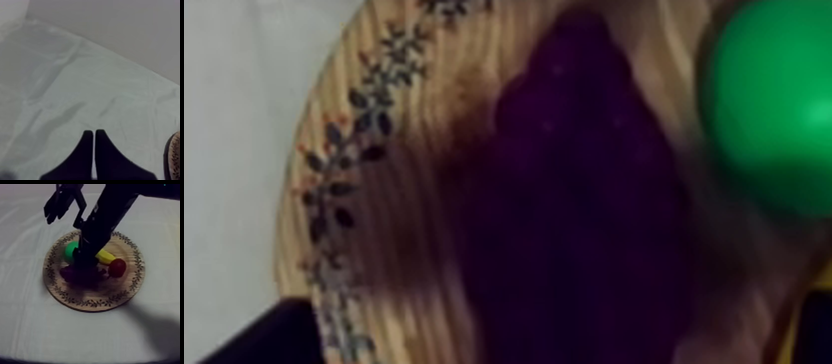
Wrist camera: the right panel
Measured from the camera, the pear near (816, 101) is 185 mm away.
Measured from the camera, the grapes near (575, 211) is 200 mm away.
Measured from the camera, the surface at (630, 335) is 201 mm away.
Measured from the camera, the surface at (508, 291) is 203 mm away.
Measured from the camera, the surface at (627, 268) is 198 mm away.
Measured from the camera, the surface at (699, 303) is 241 mm away.
